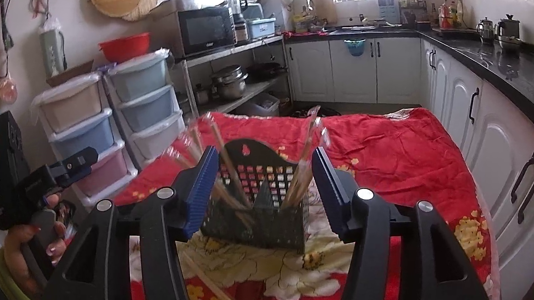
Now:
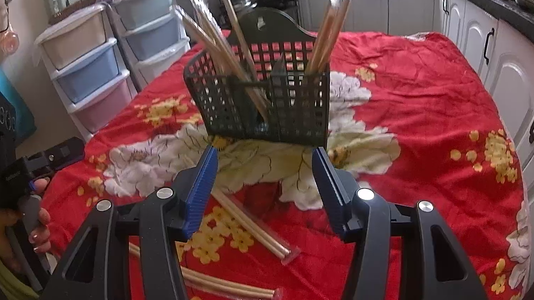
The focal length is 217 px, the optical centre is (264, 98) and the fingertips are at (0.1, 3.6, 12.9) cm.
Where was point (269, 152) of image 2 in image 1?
[255, 256]
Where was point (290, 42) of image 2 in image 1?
[272, 167]
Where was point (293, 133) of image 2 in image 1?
[275, 241]
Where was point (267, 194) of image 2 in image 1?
[254, 290]
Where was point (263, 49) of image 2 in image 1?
[248, 171]
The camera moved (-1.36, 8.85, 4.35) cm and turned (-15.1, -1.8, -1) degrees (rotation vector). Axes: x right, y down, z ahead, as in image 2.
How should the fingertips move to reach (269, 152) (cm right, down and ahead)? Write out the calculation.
Match in image 1: (255, 256)
Lens distortion: too large to triangulate
Estimated depth ~ 25.6 cm
Right of the camera = (x - centre x) * depth / focal length = (269 - 264) * 25.6 / 217 = 0.6 cm
Down from the camera = (y - centre y) * depth / focal length = (152 - 98) * 25.6 / 217 = 6.4 cm
Offset = (right, down, depth) - fingertips = (0.6, 6.4, 25.6) - (0.1, 3.6, 12.9) = (0.5, 2.8, 12.7) cm
If I closed now, would that point be between the fingertips? no
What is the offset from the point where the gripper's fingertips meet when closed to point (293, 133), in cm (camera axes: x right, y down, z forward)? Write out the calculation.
Match in image 1: (275, 241)
Lens distortion: too large to triangulate
Estimated depth ~ 26.1 cm
Right of the camera = (x - centre x) * depth / focal length = (293 - 264) * 26.1 / 217 = 3.5 cm
Down from the camera = (y - centre y) * depth / focal length = (133 - 98) * 26.1 / 217 = 4.2 cm
Offset = (right, down, depth) - fingertips = (3.5, 4.2, 26.1) - (0.1, 3.6, 12.9) = (3.4, 0.6, 13.2) cm
If I closed now, would that point be between the fingertips? no
